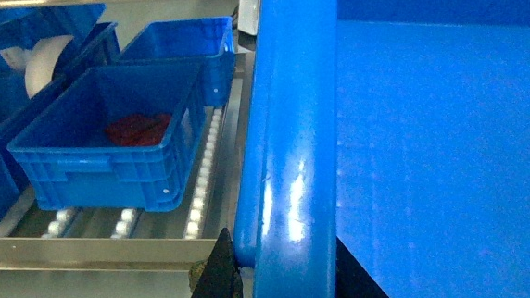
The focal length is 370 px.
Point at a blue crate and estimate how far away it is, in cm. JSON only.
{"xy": [73, 166], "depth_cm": 72.6}
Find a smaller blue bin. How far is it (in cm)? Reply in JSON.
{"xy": [9, 31], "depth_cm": 107.7}
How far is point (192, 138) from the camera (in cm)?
94.9
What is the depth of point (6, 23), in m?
1.07
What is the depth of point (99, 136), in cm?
104.2
